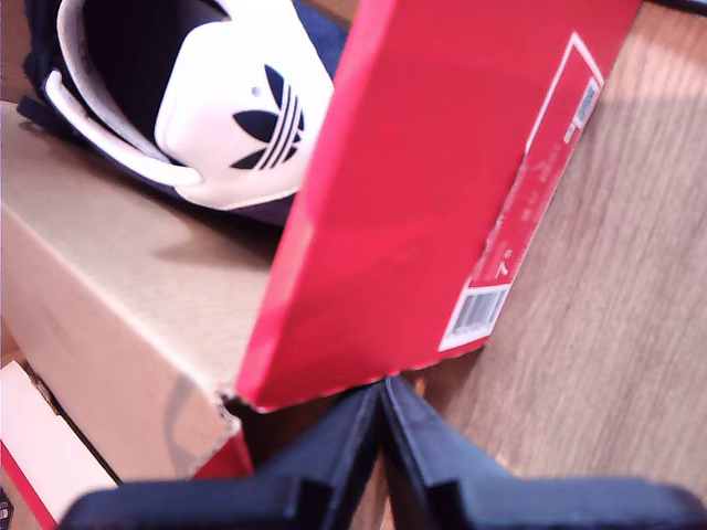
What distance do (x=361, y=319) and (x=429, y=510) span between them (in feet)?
0.119

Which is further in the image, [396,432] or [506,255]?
[506,255]

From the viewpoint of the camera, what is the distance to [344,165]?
0.074 metres

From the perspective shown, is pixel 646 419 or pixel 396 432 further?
pixel 646 419

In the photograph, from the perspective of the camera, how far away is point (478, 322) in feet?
0.509

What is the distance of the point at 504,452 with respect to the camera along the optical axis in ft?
0.575

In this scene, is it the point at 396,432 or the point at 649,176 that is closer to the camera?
the point at 396,432

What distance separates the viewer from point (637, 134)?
0.153 m

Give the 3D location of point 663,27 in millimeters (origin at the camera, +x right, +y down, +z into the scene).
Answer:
(88, -74, 149)

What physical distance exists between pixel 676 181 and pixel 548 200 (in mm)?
35

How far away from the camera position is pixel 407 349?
12.0 centimetres

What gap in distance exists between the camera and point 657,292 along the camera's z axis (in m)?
0.149

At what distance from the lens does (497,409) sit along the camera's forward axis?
0.581 feet

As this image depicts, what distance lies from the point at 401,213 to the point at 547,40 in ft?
0.182

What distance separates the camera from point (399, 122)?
0.260 ft

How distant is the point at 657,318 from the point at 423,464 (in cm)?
10.4

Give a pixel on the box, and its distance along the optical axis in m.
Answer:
(354, 221), 0.081 m

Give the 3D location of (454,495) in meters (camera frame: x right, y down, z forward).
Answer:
(0.010, 0.026, 0.058)
